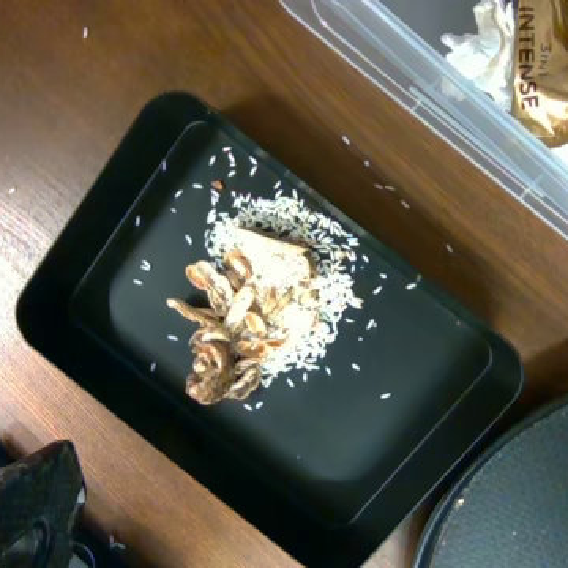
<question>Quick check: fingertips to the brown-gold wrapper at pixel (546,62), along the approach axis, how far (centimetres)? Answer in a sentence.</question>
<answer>The along-axis distance from the fingertips to the brown-gold wrapper at pixel (546,62) works out to 22.8 centimetres.</answer>
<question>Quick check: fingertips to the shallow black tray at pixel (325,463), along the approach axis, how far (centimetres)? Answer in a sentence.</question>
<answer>The along-axis distance from the fingertips to the shallow black tray at pixel (325,463) works out to 18.7 centimetres.</answer>
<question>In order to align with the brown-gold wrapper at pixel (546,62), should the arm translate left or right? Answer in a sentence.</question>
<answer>The lateral correction needed for the brown-gold wrapper at pixel (546,62) is to the right.</answer>
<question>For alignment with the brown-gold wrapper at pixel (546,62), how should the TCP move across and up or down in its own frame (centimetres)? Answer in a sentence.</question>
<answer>The in-plane displacement from the gripper axis to the brown-gold wrapper at pixel (546,62) amounts to 11.4 centimetres right and 6.0 centimetres up.</answer>
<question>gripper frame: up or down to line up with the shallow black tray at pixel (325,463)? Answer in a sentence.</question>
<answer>To aim directly at the shallow black tray at pixel (325,463), the end effector must shift, in its own frame, down.</answer>
